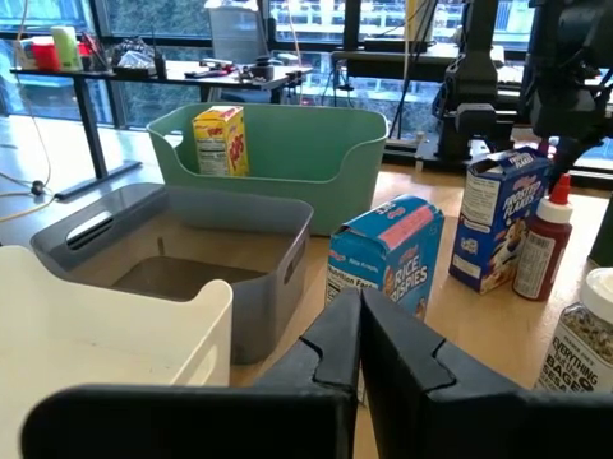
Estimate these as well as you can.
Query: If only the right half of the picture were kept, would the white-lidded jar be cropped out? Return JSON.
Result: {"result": "no"}
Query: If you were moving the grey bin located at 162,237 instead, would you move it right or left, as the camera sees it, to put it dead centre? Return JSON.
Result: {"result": "right"}
